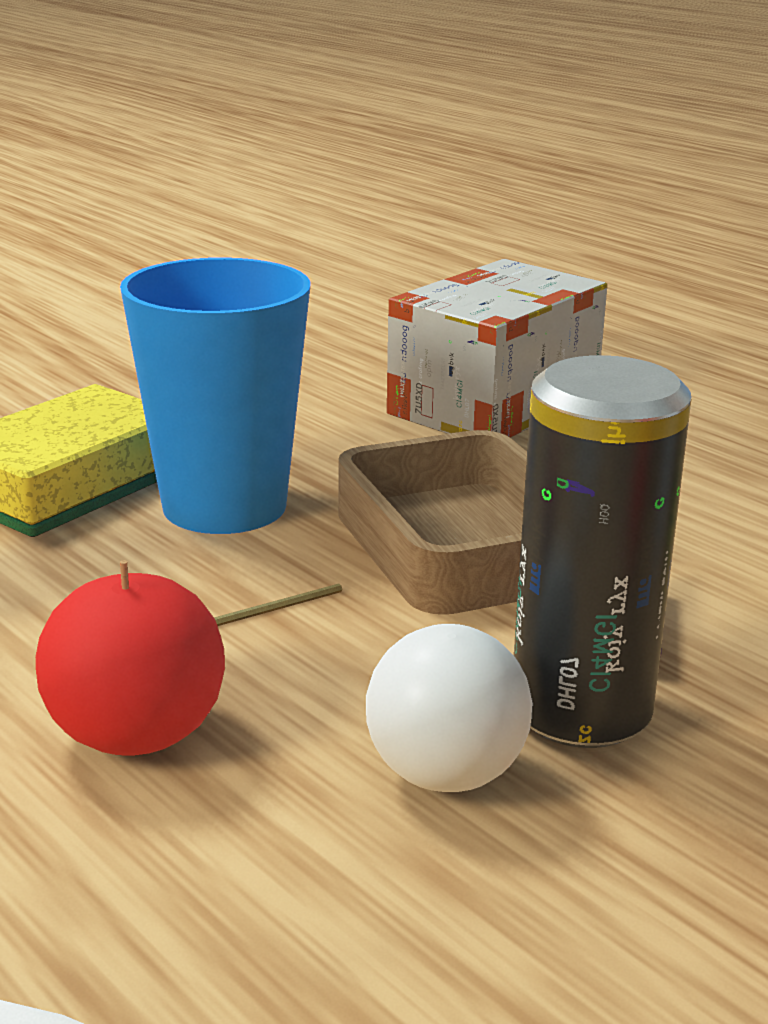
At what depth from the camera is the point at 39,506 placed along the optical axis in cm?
64.0

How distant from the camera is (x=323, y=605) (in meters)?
0.59

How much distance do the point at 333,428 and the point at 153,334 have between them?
18.2cm

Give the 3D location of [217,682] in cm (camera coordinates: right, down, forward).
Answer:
(-5.8, 6.0, 48.6)

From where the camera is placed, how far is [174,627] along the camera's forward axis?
47.0 cm

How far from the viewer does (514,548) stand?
585 mm

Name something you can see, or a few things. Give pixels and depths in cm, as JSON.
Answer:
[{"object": "tray", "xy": [442, 510], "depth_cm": 67.0}, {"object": "sponge", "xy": [71, 458], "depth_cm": 64.9}]

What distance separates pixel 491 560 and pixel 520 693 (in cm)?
13.0

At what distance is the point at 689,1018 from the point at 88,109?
1440 mm

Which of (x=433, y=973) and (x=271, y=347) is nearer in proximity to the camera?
(x=433, y=973)

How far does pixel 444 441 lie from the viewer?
0.68 m

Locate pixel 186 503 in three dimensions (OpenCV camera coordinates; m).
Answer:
(-0.092, -0.004, 0.645)

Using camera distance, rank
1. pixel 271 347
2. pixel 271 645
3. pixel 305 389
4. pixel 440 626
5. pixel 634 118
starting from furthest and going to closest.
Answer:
pixel 634 118 > pixel 305 389 > pixel 271 347 > pixel 271 645 > pixel 440 626

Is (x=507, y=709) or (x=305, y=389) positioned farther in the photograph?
(x=305, y=389)

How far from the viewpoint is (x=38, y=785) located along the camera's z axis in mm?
478

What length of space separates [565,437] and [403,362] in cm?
32.3

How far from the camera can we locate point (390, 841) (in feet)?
1.49

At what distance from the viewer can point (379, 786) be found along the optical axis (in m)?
0.48
